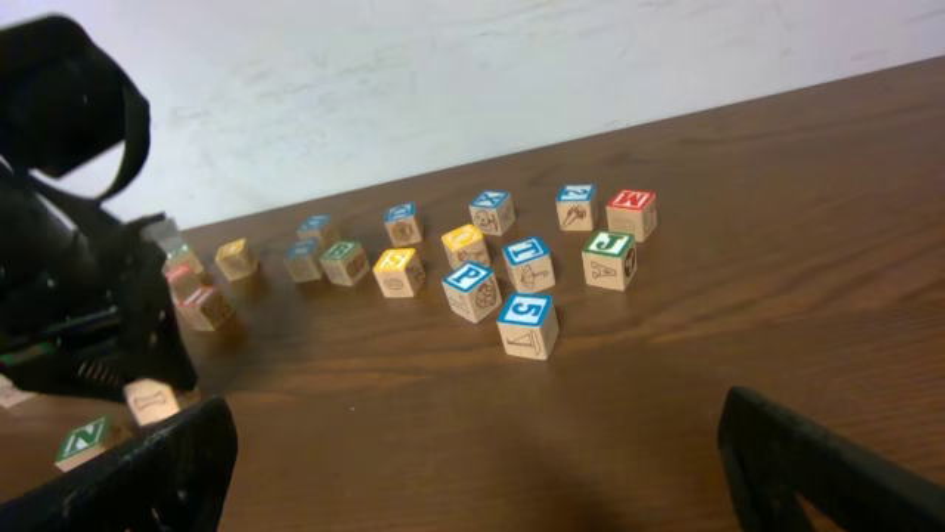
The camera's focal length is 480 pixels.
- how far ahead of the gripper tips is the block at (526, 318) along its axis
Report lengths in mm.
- 189 millimetres along the approach axis.
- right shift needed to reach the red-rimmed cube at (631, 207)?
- yes
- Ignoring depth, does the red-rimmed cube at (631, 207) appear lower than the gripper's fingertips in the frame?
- No.
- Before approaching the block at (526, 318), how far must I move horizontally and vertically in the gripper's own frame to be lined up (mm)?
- The gripper should go 36 millimetres right and 86 millimetres down.
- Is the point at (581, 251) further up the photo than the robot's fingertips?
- Yes.
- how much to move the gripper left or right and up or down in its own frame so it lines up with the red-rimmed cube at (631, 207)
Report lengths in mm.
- Move 126 millimetres right and 45 millimetres down.
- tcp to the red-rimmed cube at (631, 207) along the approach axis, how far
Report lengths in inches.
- Estimated 11.4 inches.
